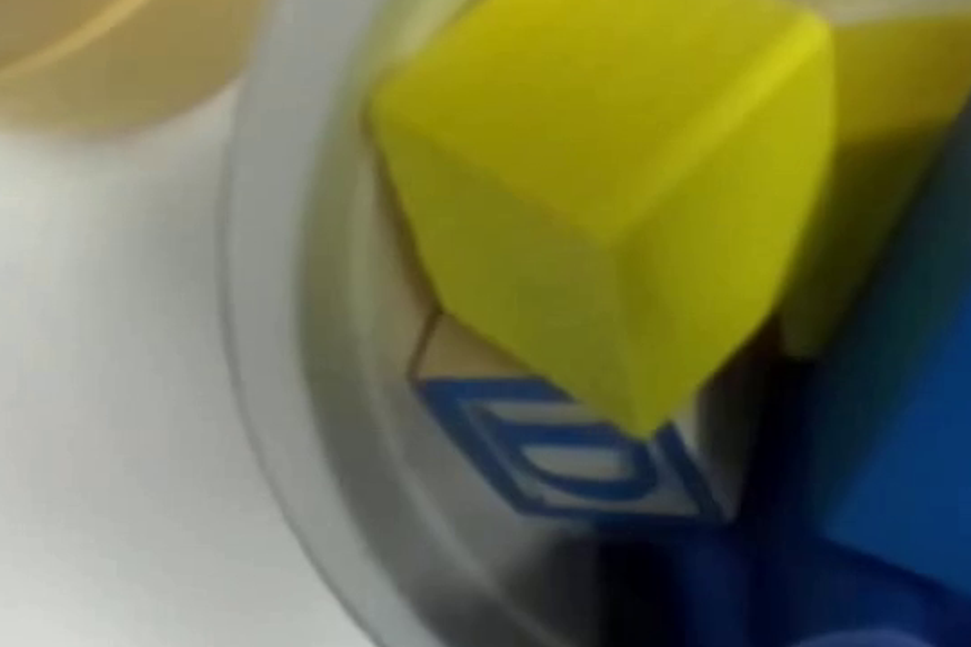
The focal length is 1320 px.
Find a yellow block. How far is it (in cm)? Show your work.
Position in the image: (606, 119)
Edge pixels: (439, 37), (790, 271)
Size in pixels = sqrt((790 - 439)^2 + (271 - 37)^2) = 422 px
Real size ≈ 4.1 cm
Depth = focal length * real size / size in pixels = 1320 * 4.1 / 422 = 12.8 cm
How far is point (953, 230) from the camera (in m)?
0.12
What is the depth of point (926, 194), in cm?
12.6
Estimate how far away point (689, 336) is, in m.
0.13
